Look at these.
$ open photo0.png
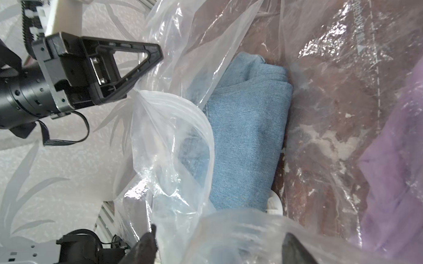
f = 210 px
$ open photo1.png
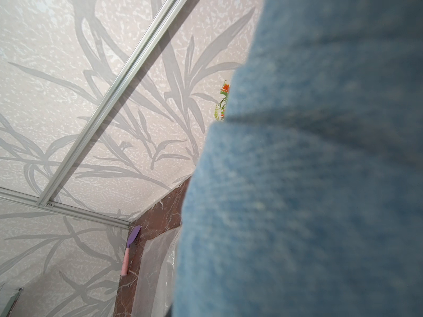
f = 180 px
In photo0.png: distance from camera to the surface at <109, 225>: 64.7 cm.
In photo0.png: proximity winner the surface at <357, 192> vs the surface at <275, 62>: The surface at <357, 192>.
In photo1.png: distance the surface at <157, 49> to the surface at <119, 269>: 95.0 cm.
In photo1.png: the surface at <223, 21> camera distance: 42.7 cm.
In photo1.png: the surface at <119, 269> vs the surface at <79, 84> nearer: The surface at <79, 84>.
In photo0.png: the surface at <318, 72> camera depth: 27.5 cm.
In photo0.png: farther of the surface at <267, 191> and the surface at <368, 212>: The surface at <267, 191>.
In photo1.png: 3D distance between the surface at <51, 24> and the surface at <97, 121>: 21.8 cm.
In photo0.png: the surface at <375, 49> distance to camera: 22.9 cm.
